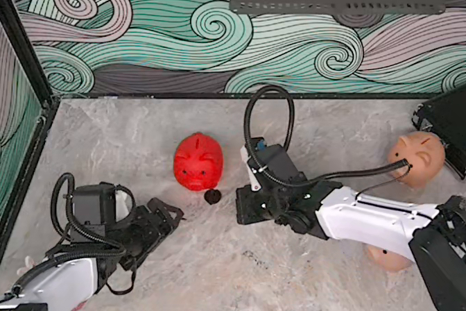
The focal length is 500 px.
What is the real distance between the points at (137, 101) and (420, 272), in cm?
86.6
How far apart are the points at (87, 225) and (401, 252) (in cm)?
43.3
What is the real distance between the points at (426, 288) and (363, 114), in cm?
67.6
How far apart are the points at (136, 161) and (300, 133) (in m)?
0.375
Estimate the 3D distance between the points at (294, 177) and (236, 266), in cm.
27.4
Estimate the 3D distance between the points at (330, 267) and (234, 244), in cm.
18.9
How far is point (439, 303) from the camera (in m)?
0.564
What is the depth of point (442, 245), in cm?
54.2
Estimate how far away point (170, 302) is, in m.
0.911
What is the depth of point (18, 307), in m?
0.469
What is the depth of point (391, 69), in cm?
122.3
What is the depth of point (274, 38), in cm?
115.5
